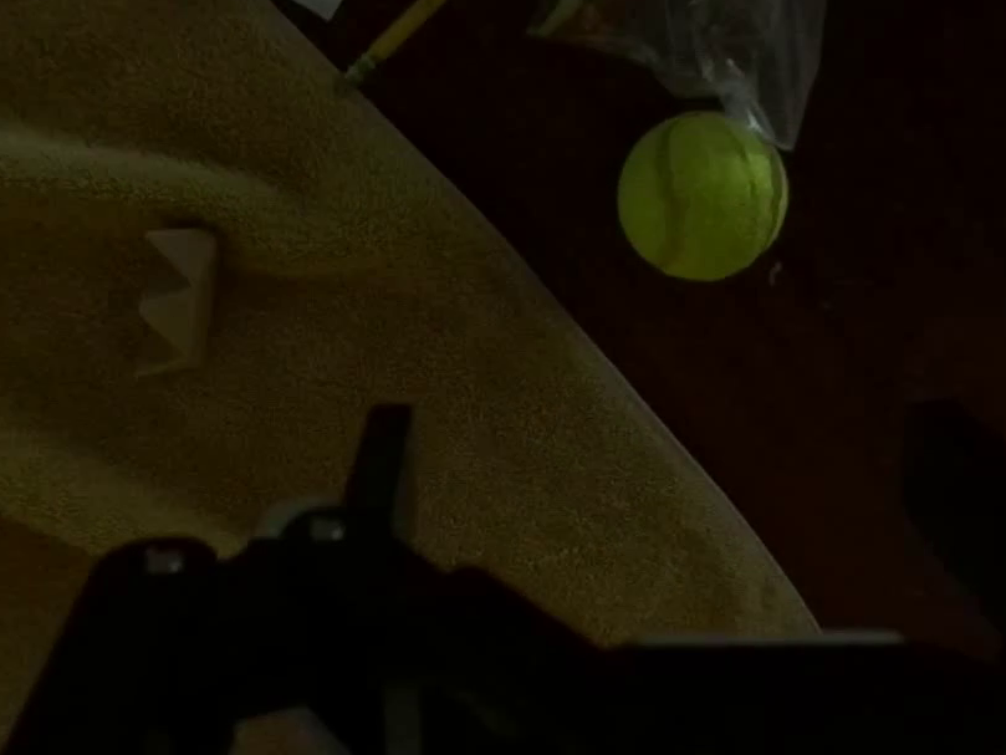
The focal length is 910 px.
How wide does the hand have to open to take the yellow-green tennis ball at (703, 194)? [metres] Close to 0.062 m.
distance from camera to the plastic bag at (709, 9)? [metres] The camera is 0.302 m from the plastic bag at (709, 9).
